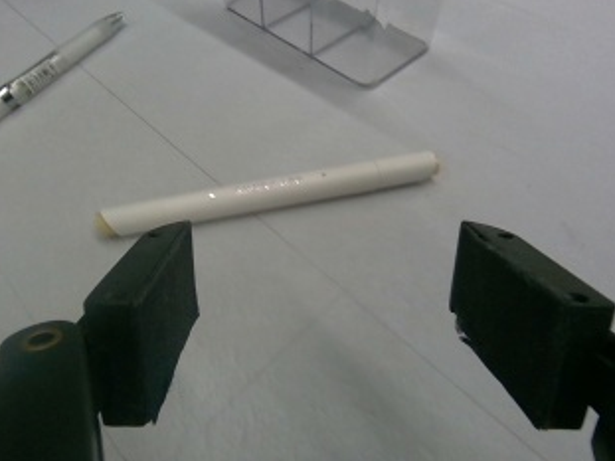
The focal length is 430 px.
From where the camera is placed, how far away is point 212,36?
261mm

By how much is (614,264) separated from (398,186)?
0.089 metres

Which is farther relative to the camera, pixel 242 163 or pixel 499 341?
pixel 242 163

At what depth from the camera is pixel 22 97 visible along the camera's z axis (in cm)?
22.5

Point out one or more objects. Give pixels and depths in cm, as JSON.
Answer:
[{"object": "white pen", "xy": [267, 194], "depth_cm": 18.0}]

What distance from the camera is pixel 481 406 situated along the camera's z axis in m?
0.144

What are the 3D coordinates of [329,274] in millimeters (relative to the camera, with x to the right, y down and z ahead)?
(8, 17, 170)

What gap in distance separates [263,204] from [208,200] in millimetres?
23

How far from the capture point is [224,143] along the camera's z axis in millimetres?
210

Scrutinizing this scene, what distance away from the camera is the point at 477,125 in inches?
8.58

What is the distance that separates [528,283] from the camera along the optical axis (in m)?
0.077

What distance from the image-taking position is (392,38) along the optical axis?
25.0 cm

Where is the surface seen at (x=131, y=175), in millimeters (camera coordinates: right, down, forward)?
(-83, -26, 198)

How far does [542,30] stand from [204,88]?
206 millimetres

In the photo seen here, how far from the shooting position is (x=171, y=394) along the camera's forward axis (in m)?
0.143

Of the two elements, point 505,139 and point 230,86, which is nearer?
point 505,139

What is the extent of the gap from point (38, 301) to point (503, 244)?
6.43 inches

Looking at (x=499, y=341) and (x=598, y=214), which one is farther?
(x=598, y=214)
